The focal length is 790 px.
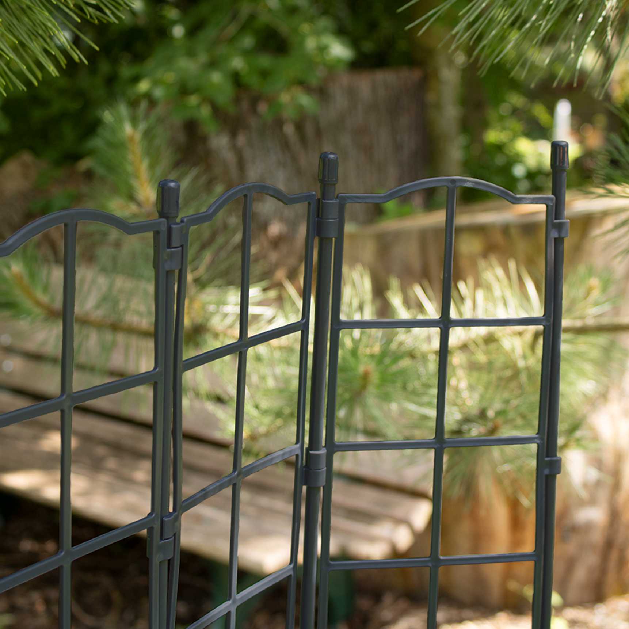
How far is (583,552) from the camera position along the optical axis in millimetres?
2482

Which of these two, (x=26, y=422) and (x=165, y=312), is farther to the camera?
(x=26, y=422)

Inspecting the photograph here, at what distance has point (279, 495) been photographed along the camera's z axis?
96.8 inches

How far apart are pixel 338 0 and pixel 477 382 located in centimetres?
275

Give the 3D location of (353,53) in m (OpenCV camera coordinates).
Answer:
(0.17, -1.15, 3.48)

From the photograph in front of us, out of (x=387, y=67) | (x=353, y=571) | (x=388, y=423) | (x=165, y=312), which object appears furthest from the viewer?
(x=387, y=67)

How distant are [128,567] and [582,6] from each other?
2.43m

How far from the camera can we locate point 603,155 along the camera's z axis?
1.61m

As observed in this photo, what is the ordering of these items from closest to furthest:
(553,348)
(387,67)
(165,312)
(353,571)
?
(165,312), (553,348), (353,571), (387,67)

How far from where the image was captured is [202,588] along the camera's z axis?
9.19 ft

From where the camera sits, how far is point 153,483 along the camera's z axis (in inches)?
45.4

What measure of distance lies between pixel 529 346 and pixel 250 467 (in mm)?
880

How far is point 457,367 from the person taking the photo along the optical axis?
1.94 metres

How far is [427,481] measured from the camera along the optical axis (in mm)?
2367

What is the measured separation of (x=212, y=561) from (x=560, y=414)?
1.36 meters

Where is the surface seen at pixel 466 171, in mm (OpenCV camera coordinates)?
(874, -822, 4531)

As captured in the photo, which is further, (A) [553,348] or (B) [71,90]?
(B) [71,90]

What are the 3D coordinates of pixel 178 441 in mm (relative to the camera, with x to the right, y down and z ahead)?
(-198, 185, 1147)

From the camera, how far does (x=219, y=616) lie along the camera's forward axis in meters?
1.26

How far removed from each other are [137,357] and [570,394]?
1120 millimetres

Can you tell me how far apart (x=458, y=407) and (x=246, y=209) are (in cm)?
84

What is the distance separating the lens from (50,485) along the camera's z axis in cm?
244
